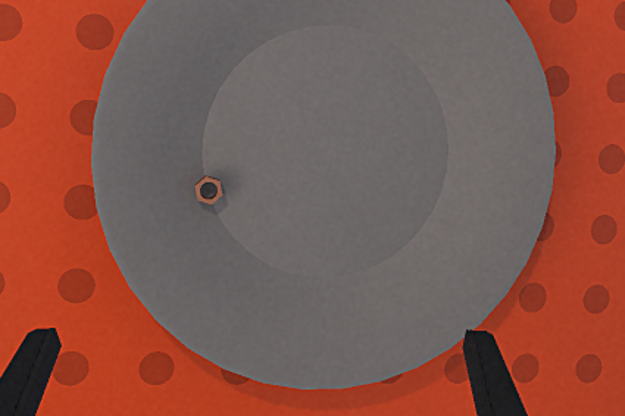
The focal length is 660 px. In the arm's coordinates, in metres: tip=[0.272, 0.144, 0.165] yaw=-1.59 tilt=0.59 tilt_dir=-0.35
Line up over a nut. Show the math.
Nut: at (208, 199)
Spot straight below the gripper: (216, 216)
Offset right in the picture ≈ -0.003 m
Offset up in the picture ≈ 0.008 m
Picture right, in the arm's axes = (cos(yaw), sin(yaw)) = (cos(-1.59), sin(-1.59)) = (-0.019, -1.000)
Picture up, in the arm's axes = (-sin(yaw), cos(yaw)) = (1.000, -0.019)
Move = offset right * picture right + offset up * picture up = -0.003 * (-0.019, -1.000) + 0.008 * (1.000, -0.019) = (0.008, 0.003) m
Goal = tip + move = (0.272, 0.144) + (0.008, 0.003) = (0.280, 0.147) m
Length of the move = sqrt(0.008^2 + 0.003^2) = 0.009 m
Lined up before moving (within 0.02 m)? 0.009 < 0.02, so yes
